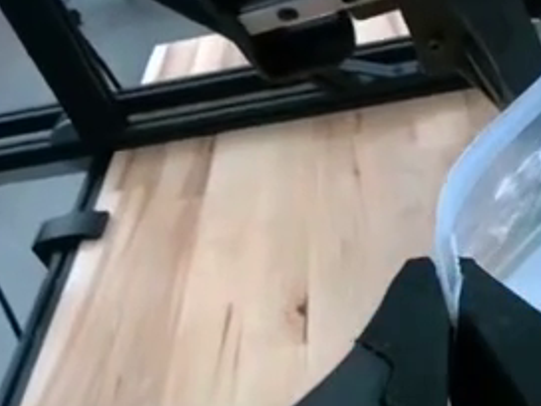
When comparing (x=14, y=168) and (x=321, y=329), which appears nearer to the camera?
(x=321, y=329)

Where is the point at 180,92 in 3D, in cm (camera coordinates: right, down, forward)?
(-8.2, -10.4, 62.6)

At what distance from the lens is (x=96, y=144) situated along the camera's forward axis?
614 mm

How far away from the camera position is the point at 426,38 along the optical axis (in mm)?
167

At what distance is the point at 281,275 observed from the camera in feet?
1.47

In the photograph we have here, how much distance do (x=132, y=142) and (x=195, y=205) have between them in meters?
0.12

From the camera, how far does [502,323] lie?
0.08m

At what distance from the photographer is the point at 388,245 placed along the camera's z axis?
0.44 metres

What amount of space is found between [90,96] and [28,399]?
0.26 m

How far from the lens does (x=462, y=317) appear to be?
0.266 ft

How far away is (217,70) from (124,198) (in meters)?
0.15

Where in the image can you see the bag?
(530,211)

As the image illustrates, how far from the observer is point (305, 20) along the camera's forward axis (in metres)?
0.18

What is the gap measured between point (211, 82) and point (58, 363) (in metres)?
0.29

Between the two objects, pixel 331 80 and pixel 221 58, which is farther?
pixel 221 58

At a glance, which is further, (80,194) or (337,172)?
(80,194)

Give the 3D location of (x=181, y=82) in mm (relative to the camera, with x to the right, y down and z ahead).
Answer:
(-81, -116, 639)

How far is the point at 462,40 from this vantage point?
156mm
